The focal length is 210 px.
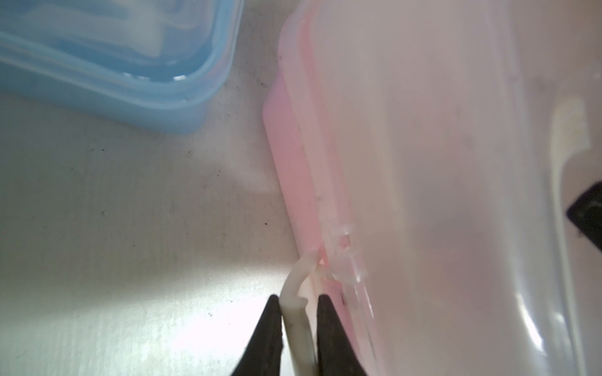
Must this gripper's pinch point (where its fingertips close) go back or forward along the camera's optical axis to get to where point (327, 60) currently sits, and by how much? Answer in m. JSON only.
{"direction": "back", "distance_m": 0.023}

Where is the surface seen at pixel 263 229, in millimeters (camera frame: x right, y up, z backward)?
(-26, -29, -151)

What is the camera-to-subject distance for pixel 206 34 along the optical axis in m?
0.07

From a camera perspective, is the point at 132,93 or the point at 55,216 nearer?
the point at 132,93

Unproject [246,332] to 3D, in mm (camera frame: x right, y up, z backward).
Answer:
(-37, -94, -144)

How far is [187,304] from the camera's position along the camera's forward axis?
0.13 meters

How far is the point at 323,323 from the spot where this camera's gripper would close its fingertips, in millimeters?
22

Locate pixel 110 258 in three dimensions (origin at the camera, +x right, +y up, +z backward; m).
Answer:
(-0.104, -0.037, -0.115)

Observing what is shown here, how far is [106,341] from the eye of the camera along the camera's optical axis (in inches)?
4.46

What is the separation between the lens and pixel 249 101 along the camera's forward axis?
14.9 cm

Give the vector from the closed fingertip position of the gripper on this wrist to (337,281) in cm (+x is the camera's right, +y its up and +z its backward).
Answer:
(1.7, 1.0, -0.1)

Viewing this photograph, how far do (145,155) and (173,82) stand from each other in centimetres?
7.6

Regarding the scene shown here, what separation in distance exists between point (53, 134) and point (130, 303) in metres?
0.09

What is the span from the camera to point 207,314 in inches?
5.28

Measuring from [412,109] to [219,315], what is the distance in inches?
5.96

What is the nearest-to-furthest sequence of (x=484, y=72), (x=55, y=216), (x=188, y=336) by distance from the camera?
(x=484, y=72), (x=55, y=216), (x=188, y=336)

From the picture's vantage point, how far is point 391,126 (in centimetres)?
6.5

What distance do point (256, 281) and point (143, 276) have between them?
67 millimetres

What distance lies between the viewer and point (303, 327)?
3.56 inches

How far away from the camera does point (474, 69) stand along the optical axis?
0.06 metres

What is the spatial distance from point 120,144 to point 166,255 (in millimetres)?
65

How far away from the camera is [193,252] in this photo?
0.13 metres

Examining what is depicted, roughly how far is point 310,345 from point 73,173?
14.3 cm

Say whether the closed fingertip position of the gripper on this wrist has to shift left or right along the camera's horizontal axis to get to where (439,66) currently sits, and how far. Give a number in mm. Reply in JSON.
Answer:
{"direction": "right", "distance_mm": 38}

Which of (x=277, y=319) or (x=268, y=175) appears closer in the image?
(x=277, y=319)

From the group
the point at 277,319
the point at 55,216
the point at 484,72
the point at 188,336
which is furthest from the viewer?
the point at 188,336

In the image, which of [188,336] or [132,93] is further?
[188,336]
